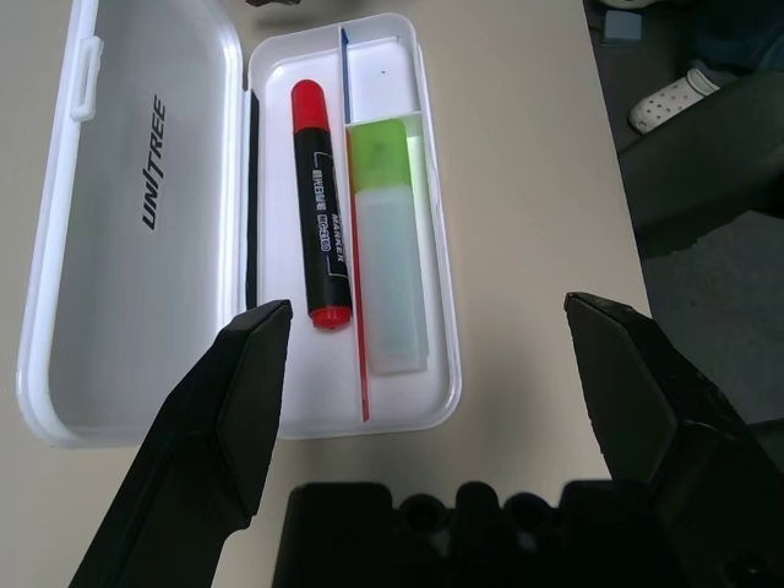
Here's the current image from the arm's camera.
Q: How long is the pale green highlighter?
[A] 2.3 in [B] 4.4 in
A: B
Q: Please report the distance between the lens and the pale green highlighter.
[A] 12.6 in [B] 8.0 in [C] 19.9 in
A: B
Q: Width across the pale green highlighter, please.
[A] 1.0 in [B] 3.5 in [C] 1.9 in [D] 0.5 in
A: A
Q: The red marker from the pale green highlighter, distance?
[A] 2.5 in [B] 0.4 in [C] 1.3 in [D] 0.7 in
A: C
